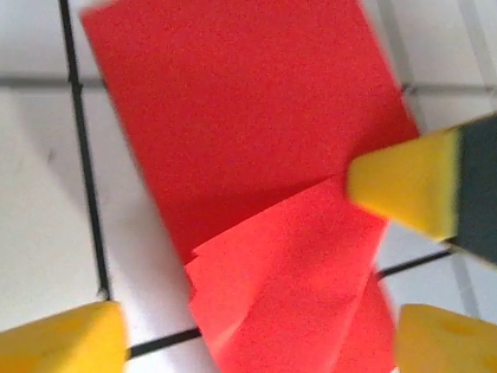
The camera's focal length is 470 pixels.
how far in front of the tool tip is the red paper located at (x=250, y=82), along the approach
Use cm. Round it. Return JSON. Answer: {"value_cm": 10}
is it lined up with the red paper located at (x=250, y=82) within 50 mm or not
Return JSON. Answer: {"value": true}
